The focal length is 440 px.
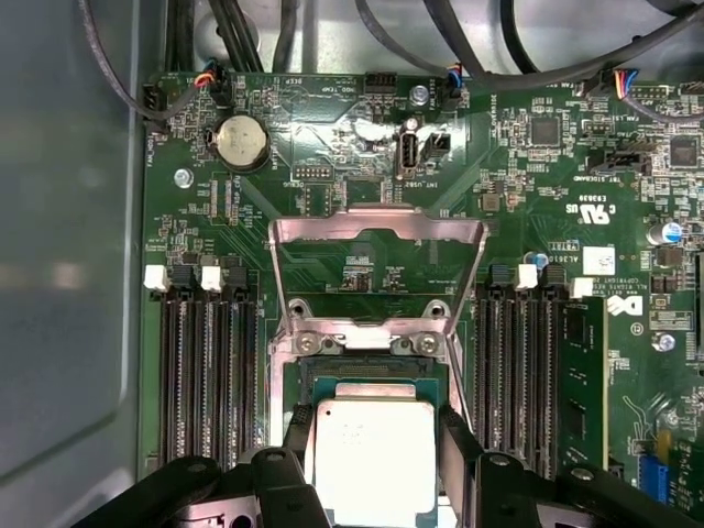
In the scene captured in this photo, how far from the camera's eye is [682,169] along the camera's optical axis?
17.8 cm

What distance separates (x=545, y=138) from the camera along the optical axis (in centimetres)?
17.7

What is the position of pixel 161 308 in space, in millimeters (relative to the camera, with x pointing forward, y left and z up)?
(169, 73, -14)

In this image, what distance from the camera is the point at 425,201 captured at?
0.176 meters

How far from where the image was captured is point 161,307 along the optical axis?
169mm

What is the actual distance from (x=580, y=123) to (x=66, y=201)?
19.0cm

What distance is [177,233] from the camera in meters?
0.174

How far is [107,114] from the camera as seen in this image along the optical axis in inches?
5.90

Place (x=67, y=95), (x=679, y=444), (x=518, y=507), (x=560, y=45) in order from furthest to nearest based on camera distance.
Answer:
(x=560, y=45) > (x=679, y=444) > (x=67, y=95) > (x=518, y=507)

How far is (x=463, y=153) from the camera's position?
6.95 inches

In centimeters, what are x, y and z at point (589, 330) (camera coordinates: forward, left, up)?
(15.0, -8.3, -2.0)

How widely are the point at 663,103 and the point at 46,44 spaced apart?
0.221 meters

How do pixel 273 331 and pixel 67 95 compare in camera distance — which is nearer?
pixel 67 95

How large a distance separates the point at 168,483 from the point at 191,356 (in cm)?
8.0

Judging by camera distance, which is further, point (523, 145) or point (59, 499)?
point (523, 145)

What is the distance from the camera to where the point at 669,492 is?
16.4 centimetres

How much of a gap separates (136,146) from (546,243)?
16.8 centimetres

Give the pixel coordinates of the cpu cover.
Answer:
[376, 228]
